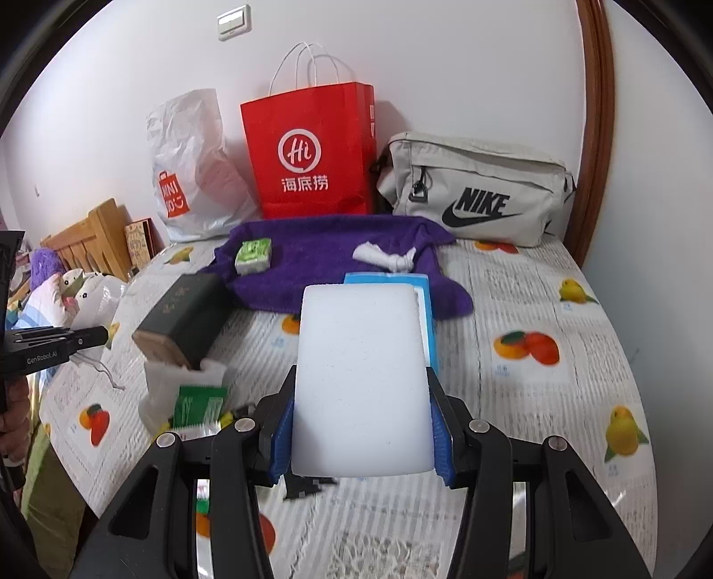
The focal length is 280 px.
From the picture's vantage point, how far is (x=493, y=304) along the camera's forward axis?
326mm

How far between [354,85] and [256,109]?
18.4 centimetres

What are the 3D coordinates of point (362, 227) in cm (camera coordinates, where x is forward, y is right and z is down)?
(46.7, 0.0, -13.2)

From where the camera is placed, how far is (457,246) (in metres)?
0.439

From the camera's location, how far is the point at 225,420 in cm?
19.7

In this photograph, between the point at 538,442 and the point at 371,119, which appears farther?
the point at 371,119

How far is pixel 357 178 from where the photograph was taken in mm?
446

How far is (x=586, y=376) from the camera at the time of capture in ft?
0.739

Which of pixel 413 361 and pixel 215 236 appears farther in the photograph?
pixel 215 236

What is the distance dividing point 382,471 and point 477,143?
0.499m

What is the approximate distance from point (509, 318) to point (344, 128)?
1.262ft

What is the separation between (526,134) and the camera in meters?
0.422

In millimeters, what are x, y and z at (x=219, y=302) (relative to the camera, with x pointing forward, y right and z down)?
(310, -177, 0)

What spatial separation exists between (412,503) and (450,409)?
14.0 cm

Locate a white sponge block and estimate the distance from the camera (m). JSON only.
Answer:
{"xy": [362, 378], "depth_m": 0.102}

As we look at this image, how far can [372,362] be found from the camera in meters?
0.105

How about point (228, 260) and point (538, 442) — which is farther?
point (228, 260)

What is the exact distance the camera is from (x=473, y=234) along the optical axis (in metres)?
0.439
